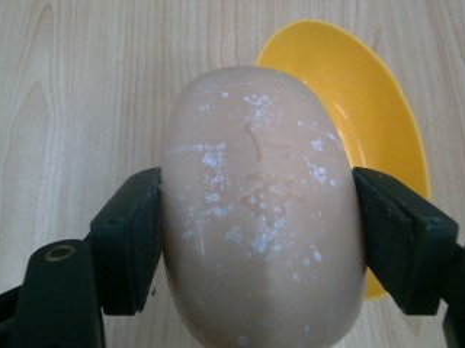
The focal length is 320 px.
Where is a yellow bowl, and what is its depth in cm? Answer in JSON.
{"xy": [314, 51], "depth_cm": 15.6}
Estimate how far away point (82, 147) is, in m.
0.19
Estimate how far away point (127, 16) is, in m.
0.21
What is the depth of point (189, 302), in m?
0.08
